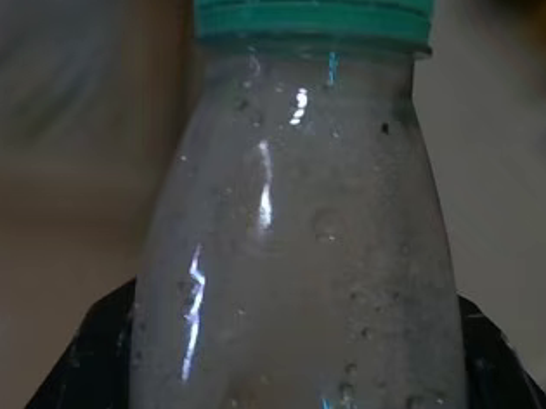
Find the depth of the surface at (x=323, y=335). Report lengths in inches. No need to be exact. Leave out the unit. 3
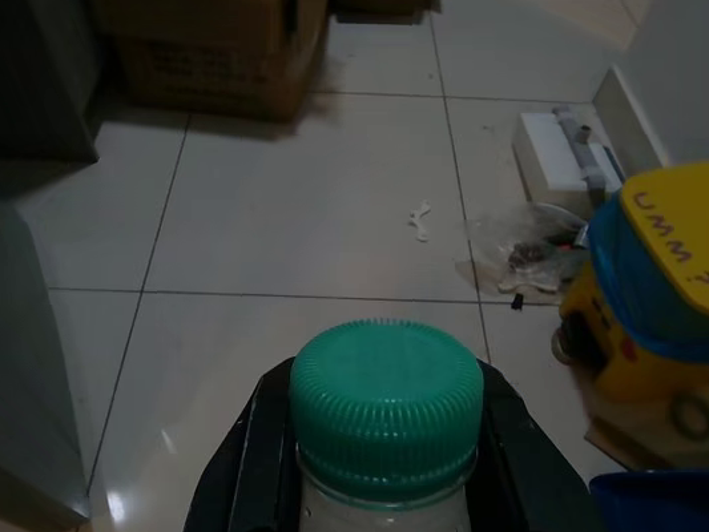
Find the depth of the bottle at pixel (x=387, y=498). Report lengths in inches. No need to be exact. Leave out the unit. 3
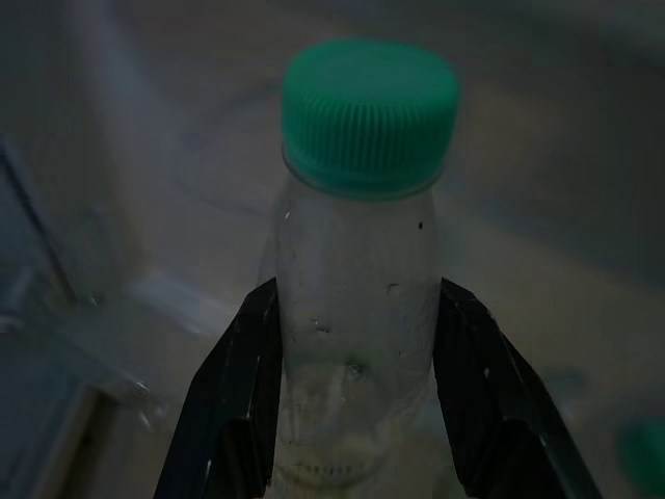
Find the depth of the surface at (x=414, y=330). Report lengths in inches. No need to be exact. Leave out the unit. 3
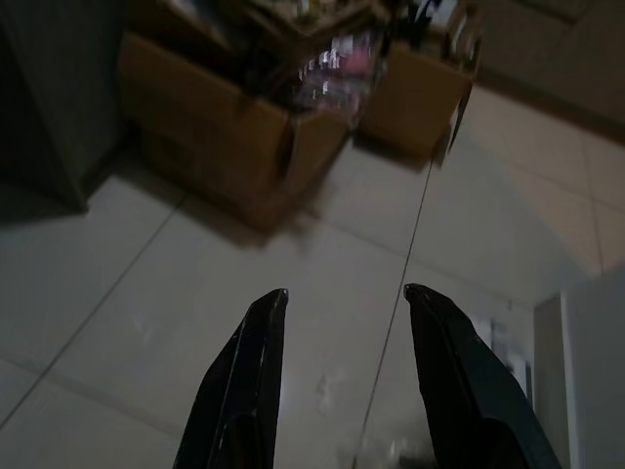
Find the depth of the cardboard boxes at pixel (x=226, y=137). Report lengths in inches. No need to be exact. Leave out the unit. 30
